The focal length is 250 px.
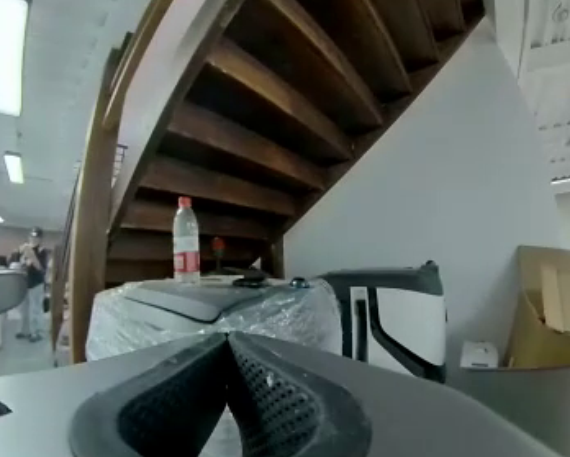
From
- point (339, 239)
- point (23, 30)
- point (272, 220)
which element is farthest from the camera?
point (272, 220)

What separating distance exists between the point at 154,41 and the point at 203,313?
3.563ft

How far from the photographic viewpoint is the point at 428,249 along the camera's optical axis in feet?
4.417

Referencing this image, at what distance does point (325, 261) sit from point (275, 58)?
1.238 m

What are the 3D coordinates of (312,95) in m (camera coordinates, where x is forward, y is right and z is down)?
(1.105, 0.149, -0.623)

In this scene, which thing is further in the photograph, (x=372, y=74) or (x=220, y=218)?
(x=220, y=218)

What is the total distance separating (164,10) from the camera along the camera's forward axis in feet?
2.306

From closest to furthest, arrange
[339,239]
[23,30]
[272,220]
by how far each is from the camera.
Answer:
[23,30] → [339,239] → [272,220]

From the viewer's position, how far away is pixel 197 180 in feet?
3.578

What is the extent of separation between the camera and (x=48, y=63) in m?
1.015

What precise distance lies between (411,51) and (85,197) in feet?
6.038

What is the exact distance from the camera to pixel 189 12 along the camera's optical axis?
27.45 inches

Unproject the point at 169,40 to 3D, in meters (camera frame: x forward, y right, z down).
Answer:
(0.754, -0.422, -0.758)

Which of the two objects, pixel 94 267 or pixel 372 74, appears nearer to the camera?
pixel 94 267

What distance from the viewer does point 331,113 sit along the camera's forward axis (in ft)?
4.198

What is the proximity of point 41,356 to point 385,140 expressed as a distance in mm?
3764

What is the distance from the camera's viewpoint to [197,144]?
0.901 meters

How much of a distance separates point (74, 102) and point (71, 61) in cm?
52.8

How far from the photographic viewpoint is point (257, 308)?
1.391 ft

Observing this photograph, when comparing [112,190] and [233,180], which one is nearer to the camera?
[112,190]

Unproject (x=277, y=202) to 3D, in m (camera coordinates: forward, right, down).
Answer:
(1.599, -0.044, -0.168)

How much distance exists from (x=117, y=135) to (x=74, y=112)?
1.354 meters

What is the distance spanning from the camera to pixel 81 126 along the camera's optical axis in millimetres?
1811
